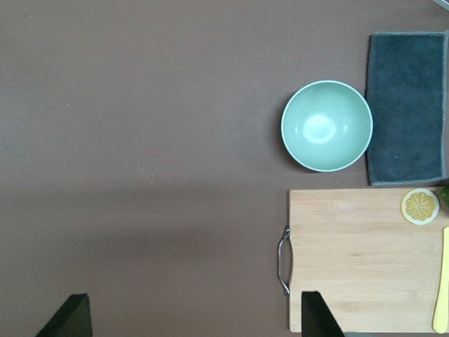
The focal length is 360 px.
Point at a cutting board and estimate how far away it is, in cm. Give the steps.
Pixel: (371, 262)
Endpoints: (392, 332), (393, 188)
Span in the image = sqrt((393 - 392)^2 + (332 - 188)^2) = 144 px
Actual span ≈ 23.5 cm
Distance from the camera = focal length * actual span / span in the image = 360 * 23.5 / 144 = 58.8 cm
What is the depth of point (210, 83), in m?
0.58
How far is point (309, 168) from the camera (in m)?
0.58
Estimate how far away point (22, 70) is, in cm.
58.7
